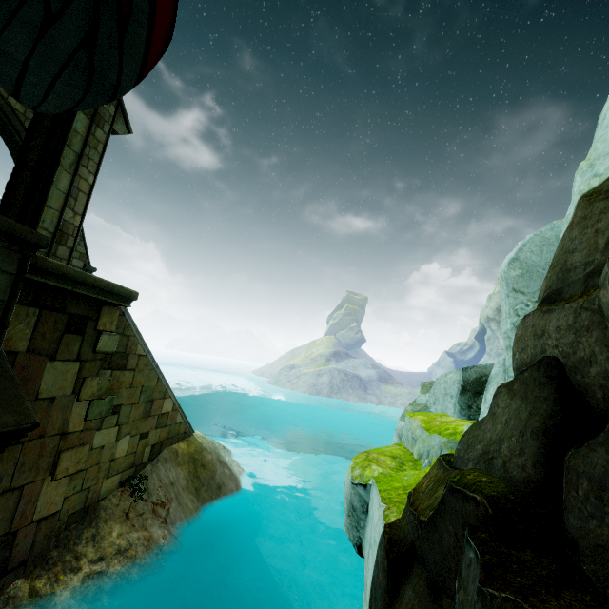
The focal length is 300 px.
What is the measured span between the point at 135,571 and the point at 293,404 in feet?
125

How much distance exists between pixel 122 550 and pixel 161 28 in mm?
8171

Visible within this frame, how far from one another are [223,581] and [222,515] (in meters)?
2.51

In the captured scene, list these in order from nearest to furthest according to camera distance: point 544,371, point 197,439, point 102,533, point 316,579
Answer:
point 544,371
point 102,533
point 316,579
point 197,439

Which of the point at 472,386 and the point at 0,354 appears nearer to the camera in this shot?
the point at 0,354

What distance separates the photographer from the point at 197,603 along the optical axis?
218 inches

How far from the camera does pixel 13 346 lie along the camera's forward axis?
432 centimetres

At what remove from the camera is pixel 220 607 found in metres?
5.59

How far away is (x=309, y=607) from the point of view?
6.12 meters

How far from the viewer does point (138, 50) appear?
104 inches

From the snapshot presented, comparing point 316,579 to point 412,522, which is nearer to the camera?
point 412,522

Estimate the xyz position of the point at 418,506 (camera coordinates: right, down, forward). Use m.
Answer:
(1.24, 2.20, 3.31)

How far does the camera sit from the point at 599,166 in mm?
2742

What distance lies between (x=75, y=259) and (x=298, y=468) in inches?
495

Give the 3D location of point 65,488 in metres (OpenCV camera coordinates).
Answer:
(-4.26, 3.28, 5.42)

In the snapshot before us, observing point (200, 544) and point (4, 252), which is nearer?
point (4, 252)

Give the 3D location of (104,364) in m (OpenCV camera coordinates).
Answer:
(-3.93, 1.18, 5.97)

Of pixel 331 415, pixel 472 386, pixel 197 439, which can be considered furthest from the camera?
pixel 331 415

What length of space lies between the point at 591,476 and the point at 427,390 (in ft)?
32.6

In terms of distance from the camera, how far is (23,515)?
4738mm

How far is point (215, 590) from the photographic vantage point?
592 centimetres

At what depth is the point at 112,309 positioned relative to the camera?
5.96 metres

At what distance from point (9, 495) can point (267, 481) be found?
28.6 ft
